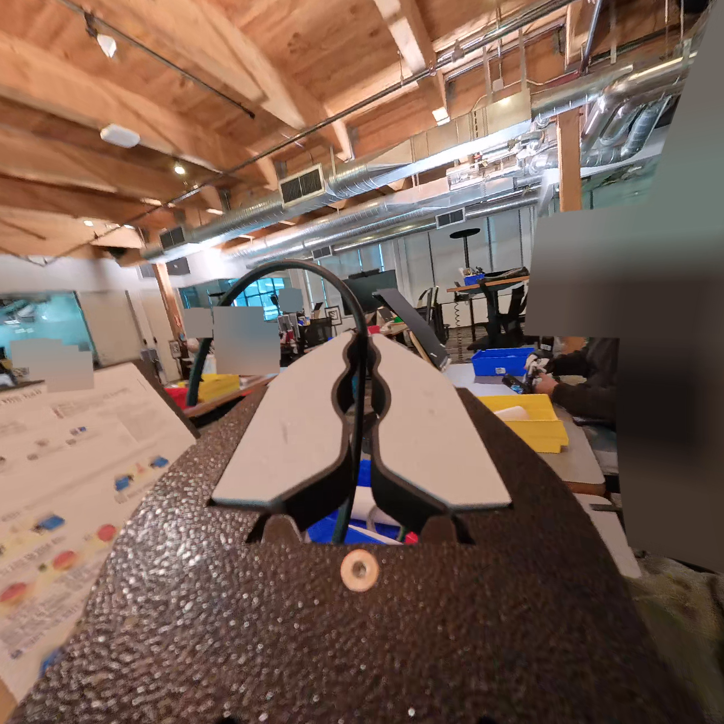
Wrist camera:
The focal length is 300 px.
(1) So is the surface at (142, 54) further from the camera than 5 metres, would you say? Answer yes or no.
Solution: No
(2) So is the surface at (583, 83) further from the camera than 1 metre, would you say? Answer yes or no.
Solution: Yes
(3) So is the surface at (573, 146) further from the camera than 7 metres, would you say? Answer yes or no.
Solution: No
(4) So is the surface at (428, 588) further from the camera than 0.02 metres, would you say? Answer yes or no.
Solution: Yes
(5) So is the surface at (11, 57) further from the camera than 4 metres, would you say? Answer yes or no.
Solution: No
